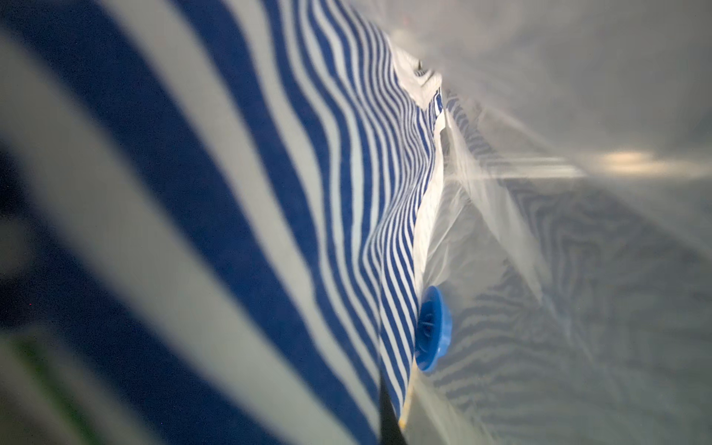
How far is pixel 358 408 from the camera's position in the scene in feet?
0.220

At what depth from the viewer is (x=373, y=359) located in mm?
88

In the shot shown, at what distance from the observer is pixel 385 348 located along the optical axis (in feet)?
0.404

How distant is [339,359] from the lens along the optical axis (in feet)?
0.241

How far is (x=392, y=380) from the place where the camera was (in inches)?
5.20

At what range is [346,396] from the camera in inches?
2.67

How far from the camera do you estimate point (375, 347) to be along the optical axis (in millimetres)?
93
